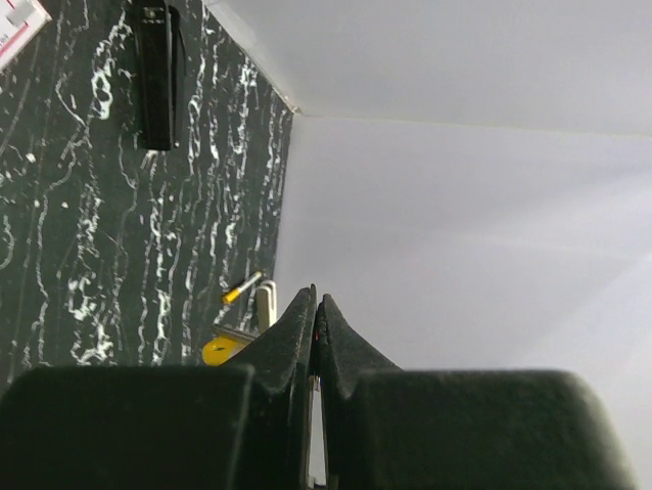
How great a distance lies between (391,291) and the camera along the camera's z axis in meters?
0.860

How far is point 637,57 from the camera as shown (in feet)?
1.841

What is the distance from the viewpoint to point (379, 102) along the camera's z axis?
0.823 m

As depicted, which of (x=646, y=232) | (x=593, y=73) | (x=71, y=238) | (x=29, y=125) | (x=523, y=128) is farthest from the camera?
(x=523, y=128)

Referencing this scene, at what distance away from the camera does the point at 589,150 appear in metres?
0.788

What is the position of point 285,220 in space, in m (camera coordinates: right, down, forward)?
(-0.093, -0.056, 0.922)

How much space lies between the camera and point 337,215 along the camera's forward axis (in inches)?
35.55

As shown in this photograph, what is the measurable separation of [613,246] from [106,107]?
0.855 metres

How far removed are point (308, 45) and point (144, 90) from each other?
12.40 inches

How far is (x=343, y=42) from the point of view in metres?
0.617

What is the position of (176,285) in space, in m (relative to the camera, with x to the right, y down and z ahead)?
(-0.196, 0.054, 0.521)

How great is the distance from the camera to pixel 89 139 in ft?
1.180

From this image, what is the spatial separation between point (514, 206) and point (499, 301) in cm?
19.5

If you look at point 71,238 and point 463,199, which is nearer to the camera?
point 71,238

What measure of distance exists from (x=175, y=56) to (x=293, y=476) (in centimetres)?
45.4

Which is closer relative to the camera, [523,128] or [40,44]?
[40,44]

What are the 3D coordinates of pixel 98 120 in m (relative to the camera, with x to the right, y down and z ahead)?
(-0.213, -0.117, 0.368)

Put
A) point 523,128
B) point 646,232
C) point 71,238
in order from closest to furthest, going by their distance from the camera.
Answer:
point 71,238 → point 646,232 → point 523,128

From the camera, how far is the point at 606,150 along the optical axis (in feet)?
2.556

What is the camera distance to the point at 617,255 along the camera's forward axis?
755 mm

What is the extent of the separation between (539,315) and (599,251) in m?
0.165

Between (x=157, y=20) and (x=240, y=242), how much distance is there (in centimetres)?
37.8

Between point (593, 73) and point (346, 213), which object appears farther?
point (346, 213)
